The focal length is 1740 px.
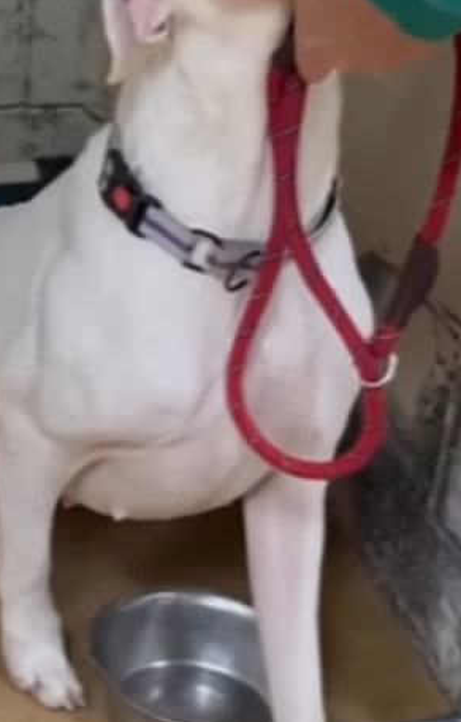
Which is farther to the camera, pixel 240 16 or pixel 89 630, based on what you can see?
pixel 89 630

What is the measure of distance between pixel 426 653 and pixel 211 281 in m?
0.70

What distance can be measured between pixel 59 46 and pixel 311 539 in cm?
143

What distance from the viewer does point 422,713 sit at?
197 cm

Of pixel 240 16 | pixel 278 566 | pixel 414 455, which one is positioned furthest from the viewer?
pixel 414 455

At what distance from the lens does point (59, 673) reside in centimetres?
190

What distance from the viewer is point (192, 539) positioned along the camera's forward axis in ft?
7.24

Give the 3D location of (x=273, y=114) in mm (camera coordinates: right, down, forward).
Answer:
(35, -200, 1411)

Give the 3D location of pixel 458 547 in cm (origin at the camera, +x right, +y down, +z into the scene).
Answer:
(25, 21, 197)

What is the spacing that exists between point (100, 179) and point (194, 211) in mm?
110

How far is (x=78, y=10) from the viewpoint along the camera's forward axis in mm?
2885

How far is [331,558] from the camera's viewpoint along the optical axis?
7.25ft

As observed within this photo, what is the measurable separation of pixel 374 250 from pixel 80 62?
1.01 metres

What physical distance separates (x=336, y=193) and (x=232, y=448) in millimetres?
256

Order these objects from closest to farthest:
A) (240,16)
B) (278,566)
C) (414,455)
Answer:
(240,16)
(278,566)
(414,455)

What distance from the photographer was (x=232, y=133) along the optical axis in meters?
1.45

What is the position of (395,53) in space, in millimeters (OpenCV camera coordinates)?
(119, -223, 1258)

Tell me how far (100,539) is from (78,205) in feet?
2.31

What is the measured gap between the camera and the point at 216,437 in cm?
162

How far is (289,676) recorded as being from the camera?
1.71 meters

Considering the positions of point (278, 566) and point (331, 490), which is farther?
point (331, 490)

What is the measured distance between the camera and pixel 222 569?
2.16 m

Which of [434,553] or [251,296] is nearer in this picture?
[251,296]
